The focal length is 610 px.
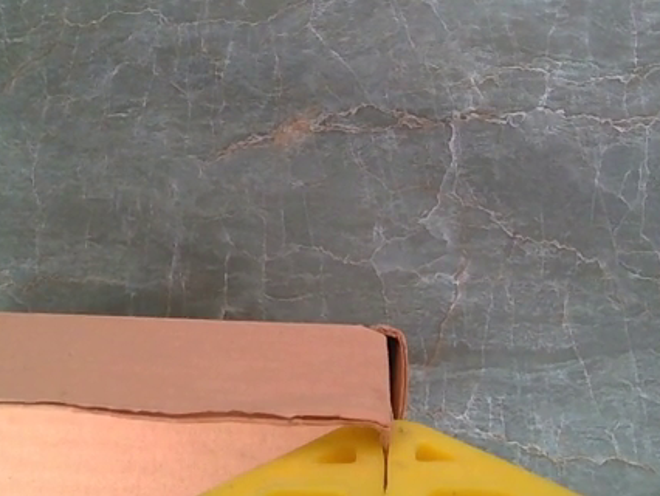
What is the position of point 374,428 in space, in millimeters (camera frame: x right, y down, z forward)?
(6, 26, 88)

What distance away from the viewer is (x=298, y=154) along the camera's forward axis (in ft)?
0.77

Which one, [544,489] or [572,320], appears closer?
[544,489]

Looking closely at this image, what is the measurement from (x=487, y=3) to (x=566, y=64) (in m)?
0.04

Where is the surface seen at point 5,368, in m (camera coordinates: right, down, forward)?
(-0.056, 0.021, 0.111)

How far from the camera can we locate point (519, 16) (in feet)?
0.74

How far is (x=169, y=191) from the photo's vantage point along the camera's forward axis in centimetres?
24.3

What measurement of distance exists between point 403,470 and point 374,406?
0.056ft

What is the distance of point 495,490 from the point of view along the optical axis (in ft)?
0.23

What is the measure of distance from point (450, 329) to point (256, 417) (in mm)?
129

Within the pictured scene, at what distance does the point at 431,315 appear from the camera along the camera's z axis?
21.6cm

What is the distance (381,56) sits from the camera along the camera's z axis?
234 millimetres

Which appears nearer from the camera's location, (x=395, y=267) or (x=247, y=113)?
(x=395, y=267)

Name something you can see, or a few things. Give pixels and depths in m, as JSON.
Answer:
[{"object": "box", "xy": [120, 454], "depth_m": 0.105}]

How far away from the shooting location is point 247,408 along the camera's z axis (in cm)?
9.8

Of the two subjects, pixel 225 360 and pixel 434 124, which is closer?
pixel 225 360

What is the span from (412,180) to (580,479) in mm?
119

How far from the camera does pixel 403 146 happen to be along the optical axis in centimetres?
22.7
